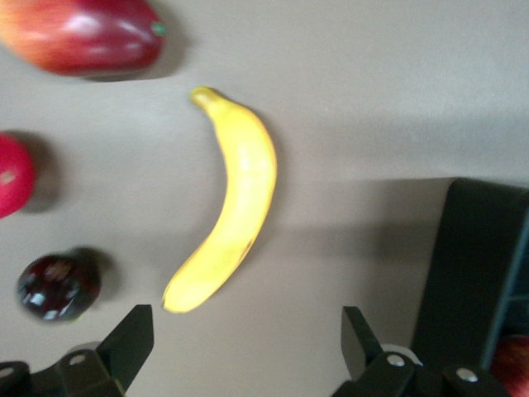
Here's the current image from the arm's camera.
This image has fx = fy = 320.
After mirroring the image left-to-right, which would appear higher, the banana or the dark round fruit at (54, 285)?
the banana
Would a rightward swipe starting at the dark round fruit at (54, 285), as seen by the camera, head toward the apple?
yes
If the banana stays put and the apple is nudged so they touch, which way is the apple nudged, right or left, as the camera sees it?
left
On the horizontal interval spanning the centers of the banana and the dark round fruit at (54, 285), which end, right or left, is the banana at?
right
